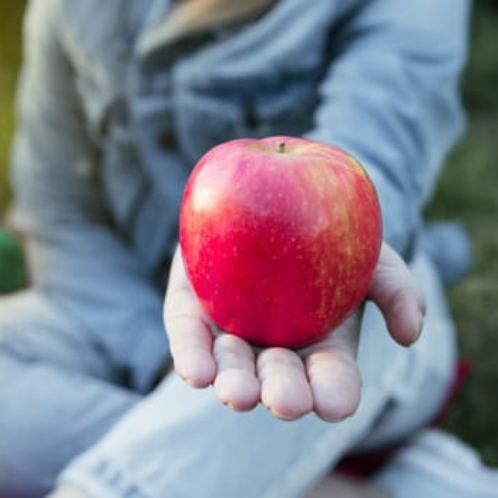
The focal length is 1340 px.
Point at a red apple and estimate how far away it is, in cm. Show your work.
Position in the image: (279, 238)
Opposite edges: (265, 138), (295, 346)
Size in pixels = sqrt((295 - 265)**2 + (346 - 138)**2) = 210 px
Actual size ~ 7.7 cm
Depth = focal length * actual size / size in pixels = 1340 * 7.7 / 210 = 49.1 cm
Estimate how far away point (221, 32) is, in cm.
65.0
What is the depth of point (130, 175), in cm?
72.8
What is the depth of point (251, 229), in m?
0.49
